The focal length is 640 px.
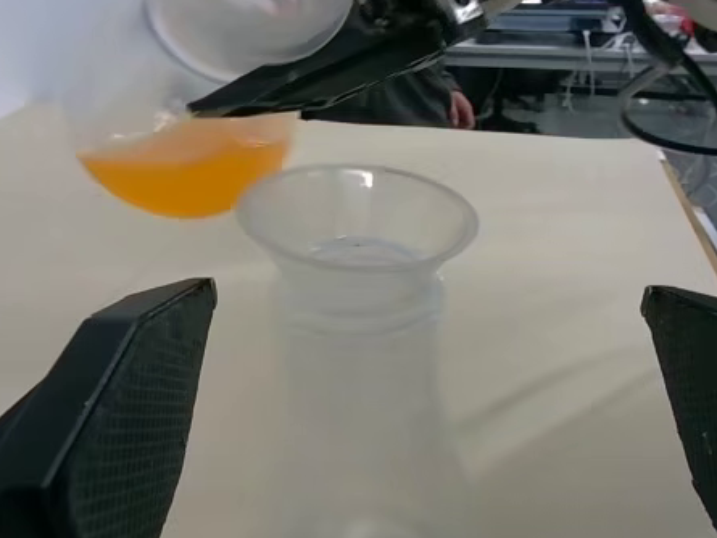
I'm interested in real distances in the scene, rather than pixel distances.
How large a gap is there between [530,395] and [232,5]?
0.231m

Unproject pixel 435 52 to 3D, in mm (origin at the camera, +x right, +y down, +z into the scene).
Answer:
(23, -64, 184)

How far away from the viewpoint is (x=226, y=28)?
17.6cm

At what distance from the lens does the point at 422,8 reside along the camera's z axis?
0.602 feet

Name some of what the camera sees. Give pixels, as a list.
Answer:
- clear funnel (358, 210)
- orange liquid (186, 173)
- bottle (355, 487)

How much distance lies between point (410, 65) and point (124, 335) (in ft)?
0.463

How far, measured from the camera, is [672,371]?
92 mm

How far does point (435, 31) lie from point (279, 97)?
1.94 inches

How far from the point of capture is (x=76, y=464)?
60 millimetres

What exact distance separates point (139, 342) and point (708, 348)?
0.072 m

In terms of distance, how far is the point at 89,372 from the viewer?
6.7 centimetres

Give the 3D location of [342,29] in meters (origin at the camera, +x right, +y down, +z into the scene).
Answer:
(-0.005, -0.069, 0.182)

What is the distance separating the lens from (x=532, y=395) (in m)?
0.316

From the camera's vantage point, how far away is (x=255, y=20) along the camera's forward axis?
0.175 meters

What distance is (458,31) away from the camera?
0.179 meters
